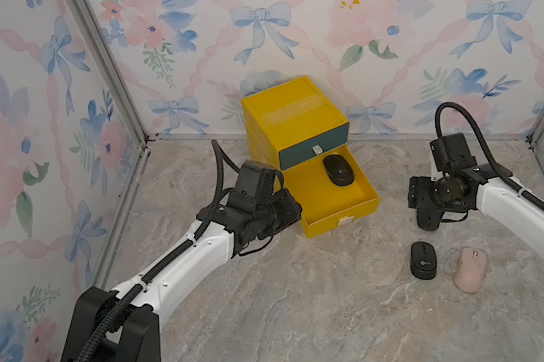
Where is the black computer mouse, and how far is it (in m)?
(424, 254), 0.967 m
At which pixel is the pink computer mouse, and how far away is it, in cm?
(469, 270), 94.2 cm
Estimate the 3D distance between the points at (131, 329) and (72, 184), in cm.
61.3
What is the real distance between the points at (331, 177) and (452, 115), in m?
0.457
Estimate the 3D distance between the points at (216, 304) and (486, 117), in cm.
92.4
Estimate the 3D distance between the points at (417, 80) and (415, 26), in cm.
16.2
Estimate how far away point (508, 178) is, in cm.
65.5
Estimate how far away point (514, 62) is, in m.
1.075
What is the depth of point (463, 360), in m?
0.841
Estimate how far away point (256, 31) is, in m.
1.014
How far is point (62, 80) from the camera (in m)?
0.898
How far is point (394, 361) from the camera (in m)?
0.839
